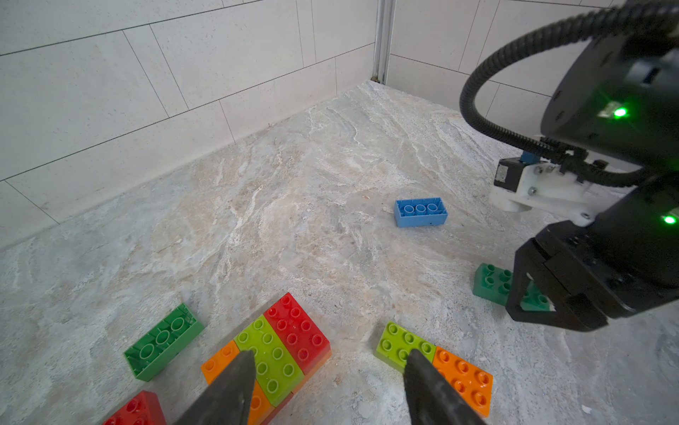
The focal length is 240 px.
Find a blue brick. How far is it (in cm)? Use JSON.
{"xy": [421, 213], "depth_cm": 31.9}
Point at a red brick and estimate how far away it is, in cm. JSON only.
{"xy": [135, 408], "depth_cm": 18.5}
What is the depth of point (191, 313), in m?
0.248
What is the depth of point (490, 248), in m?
0.300
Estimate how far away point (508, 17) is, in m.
0.454
